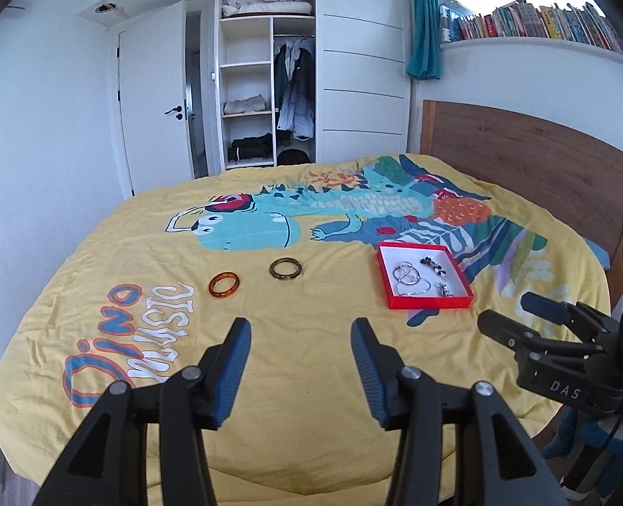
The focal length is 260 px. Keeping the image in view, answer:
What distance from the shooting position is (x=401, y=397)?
0.228 ft

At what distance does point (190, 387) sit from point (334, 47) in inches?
75.89

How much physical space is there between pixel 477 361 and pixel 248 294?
49.9cm

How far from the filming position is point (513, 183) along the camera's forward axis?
91.6 centimetres

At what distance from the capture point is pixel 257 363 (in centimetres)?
40.1

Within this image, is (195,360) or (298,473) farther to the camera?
(195,360)

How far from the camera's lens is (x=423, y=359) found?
1.312 feet

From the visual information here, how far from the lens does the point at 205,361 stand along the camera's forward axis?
8.2 cm

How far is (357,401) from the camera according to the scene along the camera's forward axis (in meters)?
0.341

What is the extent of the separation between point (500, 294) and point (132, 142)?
2677 mm

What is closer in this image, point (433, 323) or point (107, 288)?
point (433, 323)

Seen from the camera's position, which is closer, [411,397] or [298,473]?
[411,397]

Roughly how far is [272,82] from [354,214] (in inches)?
49.49

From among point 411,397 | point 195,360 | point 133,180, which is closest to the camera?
point 411,397

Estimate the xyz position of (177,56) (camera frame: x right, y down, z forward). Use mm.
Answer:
(-1003, -1510, 1338)

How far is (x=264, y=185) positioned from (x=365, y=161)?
66.5cm

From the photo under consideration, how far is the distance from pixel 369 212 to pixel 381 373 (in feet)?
2.859

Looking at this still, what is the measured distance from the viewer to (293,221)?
0.852 meters

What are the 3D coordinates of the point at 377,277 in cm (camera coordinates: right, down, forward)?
(15.8, 5.8, 59.8)

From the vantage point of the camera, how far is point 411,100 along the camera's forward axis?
166.6 centimetres

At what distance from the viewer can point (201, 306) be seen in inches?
20.21

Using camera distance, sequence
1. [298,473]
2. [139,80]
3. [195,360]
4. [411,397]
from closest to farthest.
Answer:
1. [411,397]
2. [298,473]
3. [195,360]
4. [139,80]

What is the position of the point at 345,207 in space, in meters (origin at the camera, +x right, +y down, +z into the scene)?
(0.128, -0.169, 0.941)
